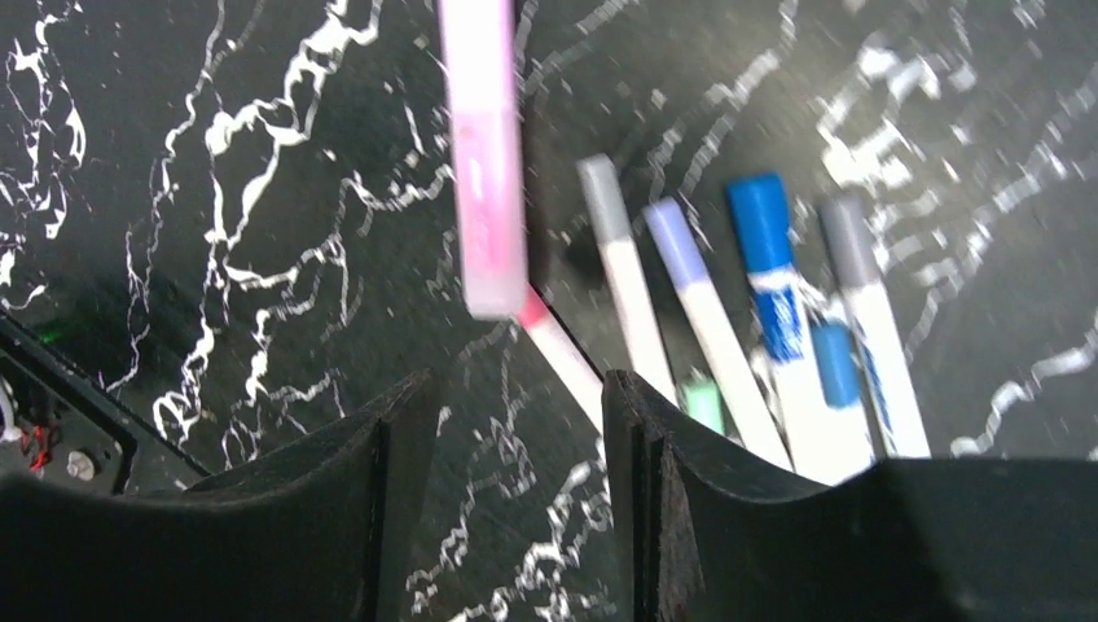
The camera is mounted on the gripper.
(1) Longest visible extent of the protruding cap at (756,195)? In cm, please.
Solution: 3.0 cm
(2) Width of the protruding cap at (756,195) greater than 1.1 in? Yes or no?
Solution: No
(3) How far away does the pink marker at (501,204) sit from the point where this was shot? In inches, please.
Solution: 7.7 in
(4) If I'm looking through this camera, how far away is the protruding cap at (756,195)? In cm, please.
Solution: 17.9 cm
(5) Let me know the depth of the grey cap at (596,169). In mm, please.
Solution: 197 mm
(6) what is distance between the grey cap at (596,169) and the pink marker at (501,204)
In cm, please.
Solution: 3.5 cm
